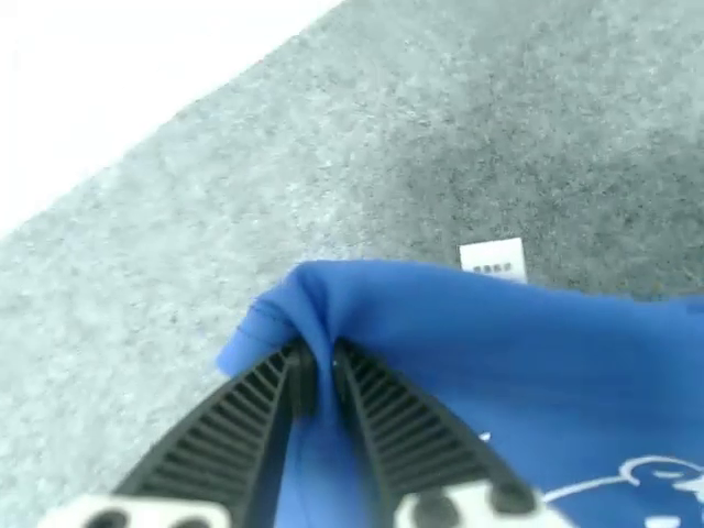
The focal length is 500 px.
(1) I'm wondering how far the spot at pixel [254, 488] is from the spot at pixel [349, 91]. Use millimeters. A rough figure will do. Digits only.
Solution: 249
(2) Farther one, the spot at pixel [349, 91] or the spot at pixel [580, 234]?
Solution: spot at pixel [349, 91]
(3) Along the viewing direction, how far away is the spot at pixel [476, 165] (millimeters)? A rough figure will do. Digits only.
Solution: 259
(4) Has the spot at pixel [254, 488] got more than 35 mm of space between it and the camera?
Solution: Yes.
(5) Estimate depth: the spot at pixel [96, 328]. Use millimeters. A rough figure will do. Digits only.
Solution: 324
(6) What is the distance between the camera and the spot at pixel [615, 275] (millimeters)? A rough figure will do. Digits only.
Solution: 230
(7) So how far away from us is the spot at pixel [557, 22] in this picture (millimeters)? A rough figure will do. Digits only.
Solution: 255
